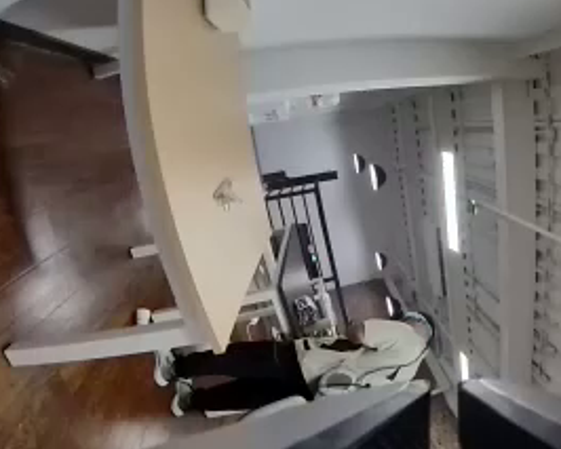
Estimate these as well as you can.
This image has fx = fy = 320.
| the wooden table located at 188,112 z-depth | 0.80 m |
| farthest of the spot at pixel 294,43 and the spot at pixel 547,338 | the spot at pixel 547,338 |
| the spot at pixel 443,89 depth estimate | 3.41 m |
